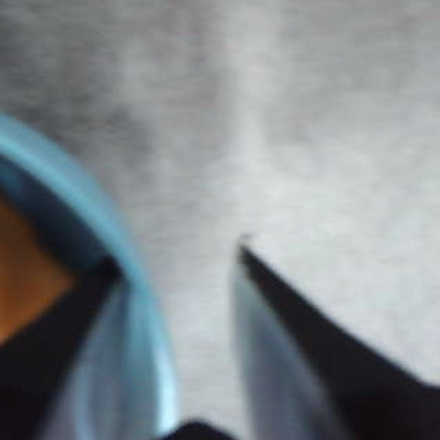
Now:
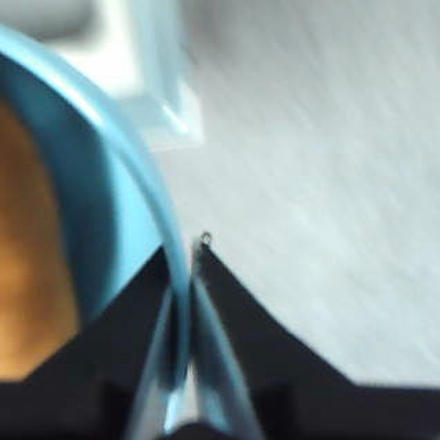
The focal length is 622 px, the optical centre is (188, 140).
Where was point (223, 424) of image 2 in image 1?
on the gripper
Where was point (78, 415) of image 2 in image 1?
on the gripper
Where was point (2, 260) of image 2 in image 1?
moved
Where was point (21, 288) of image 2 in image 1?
moved
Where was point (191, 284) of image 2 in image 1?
on the gripper
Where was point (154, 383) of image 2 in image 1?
on the gripper
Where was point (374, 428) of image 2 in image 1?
on the gripper
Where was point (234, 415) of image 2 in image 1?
on the gripper
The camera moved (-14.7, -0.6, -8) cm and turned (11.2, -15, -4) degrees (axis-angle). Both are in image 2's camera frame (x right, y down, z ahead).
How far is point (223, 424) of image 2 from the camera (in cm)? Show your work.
In image 1: it moves with the camera, so can't triangulate
Estimated depth: about 9.0 cm
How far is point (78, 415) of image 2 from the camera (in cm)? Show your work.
In image 1: it moves with the camera, so can't triangulate
Estimated depth: about 5.5 cm
